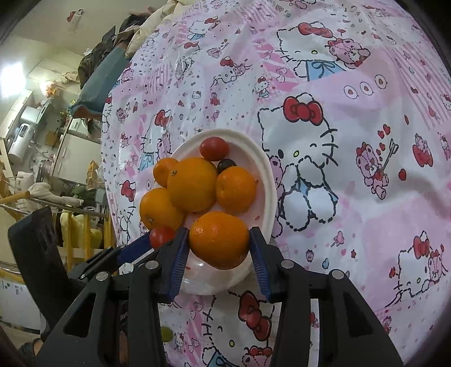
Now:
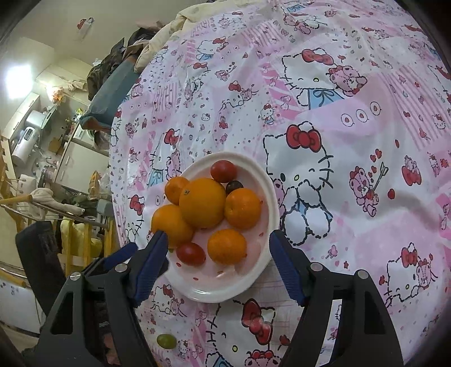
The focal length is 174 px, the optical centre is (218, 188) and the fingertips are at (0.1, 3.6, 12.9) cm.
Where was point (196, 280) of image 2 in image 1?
[189, 270]
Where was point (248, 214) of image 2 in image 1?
[240, 196]
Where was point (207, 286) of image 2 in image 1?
[201, 276]
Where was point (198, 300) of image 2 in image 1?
[191, 291]
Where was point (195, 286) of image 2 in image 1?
[187, 276]
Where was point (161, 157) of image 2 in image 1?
[152, 139]
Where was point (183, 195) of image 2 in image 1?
[171, 176]
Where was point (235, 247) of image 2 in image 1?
[227, 232]
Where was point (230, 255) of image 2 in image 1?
[222, 241]
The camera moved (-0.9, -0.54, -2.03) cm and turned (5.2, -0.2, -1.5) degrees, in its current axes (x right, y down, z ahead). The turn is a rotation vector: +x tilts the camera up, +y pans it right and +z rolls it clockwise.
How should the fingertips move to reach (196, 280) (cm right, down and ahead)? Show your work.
In image 1: (189, 270)
Lens distortion: too large to triangulate
Depth by eye ≈ 20.5 cm
Right of the camera ≈ -2.8 cm
Down from the camera ≈ 12.2 cm
Offset = (right, down, depth) - fingertips = (-2.8, 12.2, 20.5) - (0.1, 3.6, 12.9) = (-2.9, 8.6, 7.6) cm
Between the fingers? no
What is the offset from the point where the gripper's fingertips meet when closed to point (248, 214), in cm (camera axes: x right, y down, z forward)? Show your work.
In image 1: (240, 196)
Lens distortion: small
Corrected for the turn = (240, 196) rotated by (-5.2, 0.2, 1.5) degrees = (240, 213)
Shift in x = 240 - 248 = -8 px, too small to triangulate
Depth by eye ≈ 17.9 cm
Right of the camera = (x - centre x) · depth / focal length = (248 - 218) · 17.9 / 174 = 3.1 cm
Down from the camera = (y - centre y) · depth / focal length = (214 - 188) · 17.9 / 174 = 2.7 cm
Offset = (right, down, depth) - fingertips = (3.1, 2.7, 17.9) - (0.1, 3.6, 12.9) = (3.0, -0.9, 5.0) cm
Between the fingers? no
